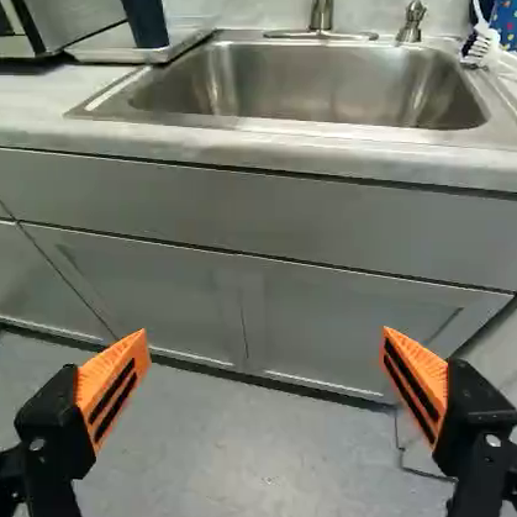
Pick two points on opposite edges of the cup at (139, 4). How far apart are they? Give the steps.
True size ≈ 7.1 cm
Opposite edges: (124, 7), (160, 1)
Size in pixels = sqrt((160 - 124)^2 + (7 - 1)^2) = 36 px
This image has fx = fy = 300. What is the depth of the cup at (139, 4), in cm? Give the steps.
Distance from the camera = focal length * true size / size in pixels = 300 * 7.1 / 36 = 59.2 cm
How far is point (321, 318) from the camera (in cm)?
61.4
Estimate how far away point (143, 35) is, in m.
0.594
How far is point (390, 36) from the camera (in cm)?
67.1
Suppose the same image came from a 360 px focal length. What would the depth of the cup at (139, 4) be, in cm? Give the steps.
Distance from the camera = focal length * true size / size in pixels = 360 * 7.1 / 36 = 71.0 cm
